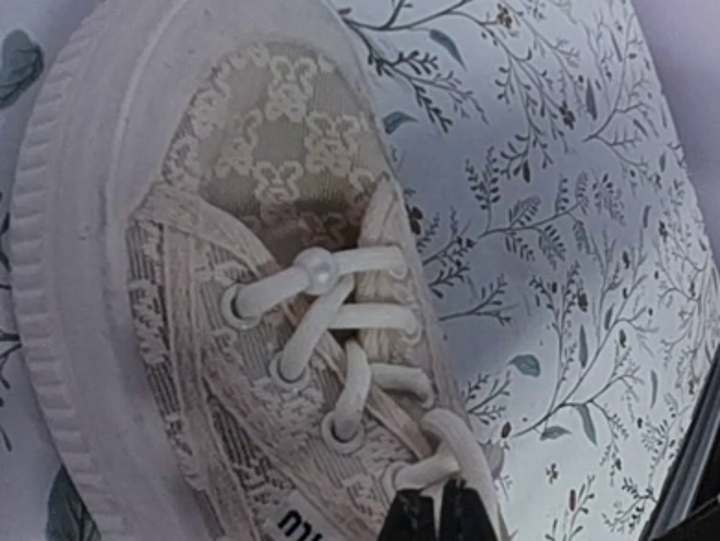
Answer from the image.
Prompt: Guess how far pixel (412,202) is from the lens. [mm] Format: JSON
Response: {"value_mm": 240}

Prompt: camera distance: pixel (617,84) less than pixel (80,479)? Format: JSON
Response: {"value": false}

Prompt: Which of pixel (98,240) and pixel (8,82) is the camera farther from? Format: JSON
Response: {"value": "pixel (8,82)"}

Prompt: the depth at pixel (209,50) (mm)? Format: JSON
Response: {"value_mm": 120}

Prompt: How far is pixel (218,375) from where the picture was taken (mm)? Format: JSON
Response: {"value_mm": 113}

